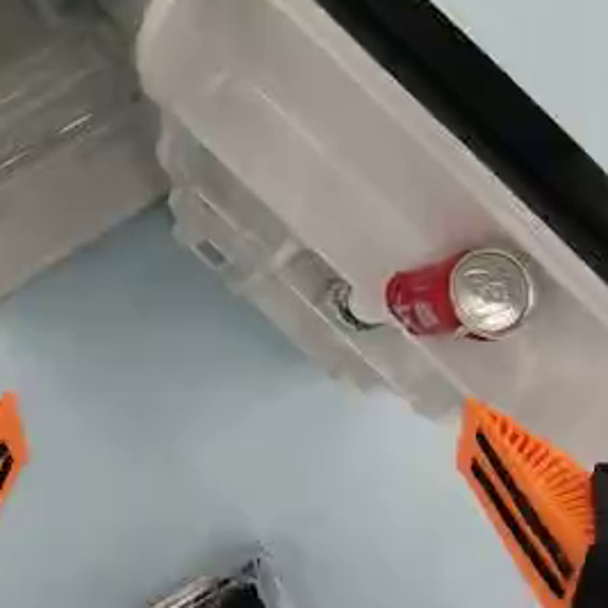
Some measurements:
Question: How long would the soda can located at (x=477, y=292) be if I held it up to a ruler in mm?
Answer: 95

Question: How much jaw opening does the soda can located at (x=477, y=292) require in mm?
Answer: 45

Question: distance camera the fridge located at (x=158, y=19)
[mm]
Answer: 298

